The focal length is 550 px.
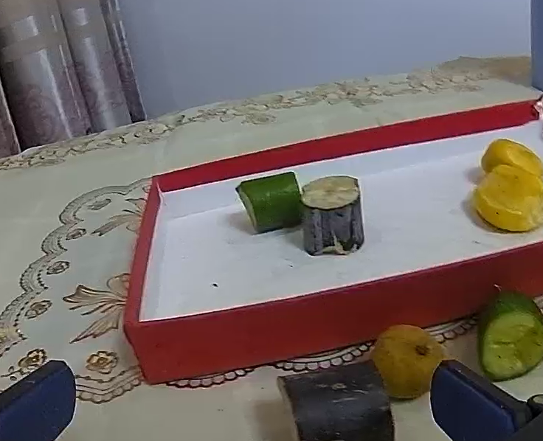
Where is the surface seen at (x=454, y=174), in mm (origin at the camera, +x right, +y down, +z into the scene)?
(130, -33, 380)

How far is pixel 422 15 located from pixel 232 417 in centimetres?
118.0

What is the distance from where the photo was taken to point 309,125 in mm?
542

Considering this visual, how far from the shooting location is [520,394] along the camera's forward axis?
0.193 metres

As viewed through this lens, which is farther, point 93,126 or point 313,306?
point 93,126

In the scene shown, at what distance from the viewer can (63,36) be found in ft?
3.404

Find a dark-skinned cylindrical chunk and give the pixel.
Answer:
[336,424]

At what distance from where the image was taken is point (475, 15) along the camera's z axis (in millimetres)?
1167

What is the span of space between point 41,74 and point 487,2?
0.977 meters

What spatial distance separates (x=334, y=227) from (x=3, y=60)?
2.773ft

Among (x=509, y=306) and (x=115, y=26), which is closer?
(x=509, y=306)

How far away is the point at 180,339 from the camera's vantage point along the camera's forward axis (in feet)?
0.738

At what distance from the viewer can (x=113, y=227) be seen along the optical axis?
15.84 inches

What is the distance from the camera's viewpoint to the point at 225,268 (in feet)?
1.043

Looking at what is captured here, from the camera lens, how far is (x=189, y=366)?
23.3cm

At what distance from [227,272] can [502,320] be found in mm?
163

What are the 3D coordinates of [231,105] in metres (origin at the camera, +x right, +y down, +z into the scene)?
(-0.048, -0.139, 0.661)
